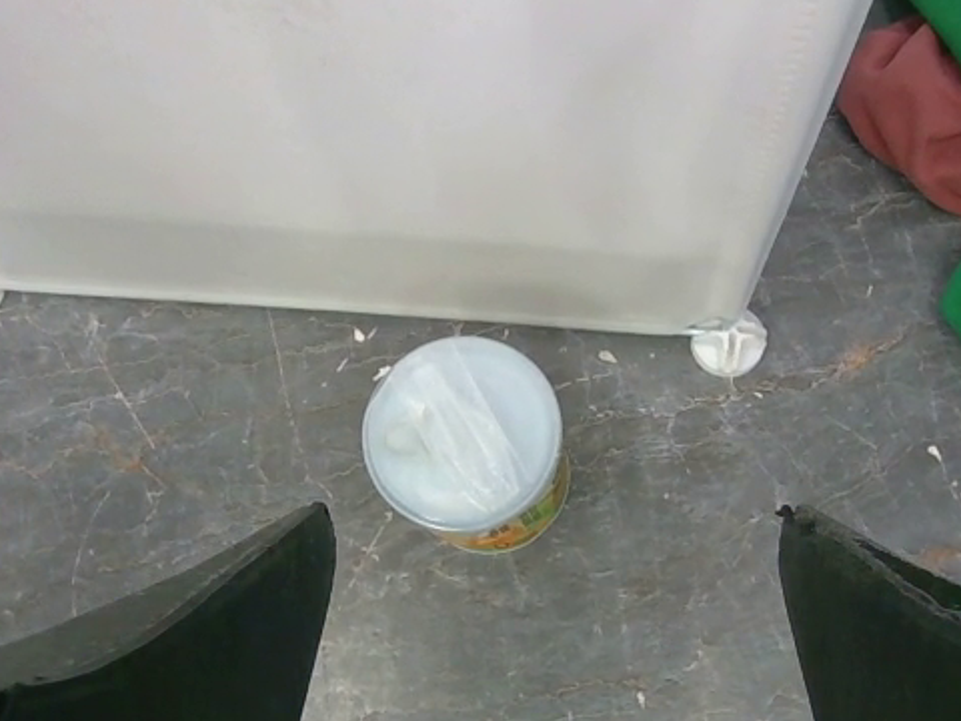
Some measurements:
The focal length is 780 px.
What's the straight-line gap from fingertip to the pale-lidded can? No need to be exact. 0.15 meters
